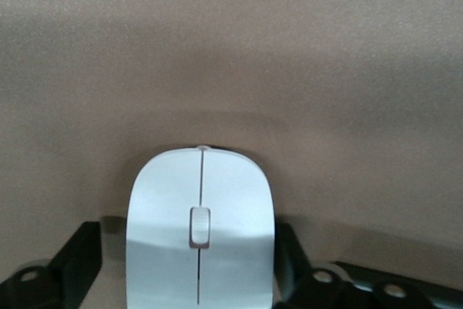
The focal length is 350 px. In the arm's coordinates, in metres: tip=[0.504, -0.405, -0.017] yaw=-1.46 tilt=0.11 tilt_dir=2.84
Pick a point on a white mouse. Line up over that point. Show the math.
White mouse: pixel (200, 238)
Where the gripper would land: (187, 251)
Gap right in the picture ≈ 0.009 m
Gap up in the picture ≈ 0.024 m
Picture right, in the arm's axes = (cos(yaw), sin(yaw)) = (cos(-1.46), sin(-1.46)) = (0.111, -0.994)
Picture up, in the arm's axes = (-sin(yaw), cos(yaw)) = (0.994, 0.111)
Move = gap right × picture right + gap up × picture up = 0.009 × (0.111, -0.994) + 0.024 × (0.994, 0.111) = (0.025, -0.006) m
New position = tip + move = (0.504, -0.405) + (0.025, -0.006) = (0.529, -0.411) m
Distance to move = √(0.025² + (-0.006)²) = 0.026 m
Lined up before the move (within 0.02 m)? 0.026 ≥ 0.02, so no
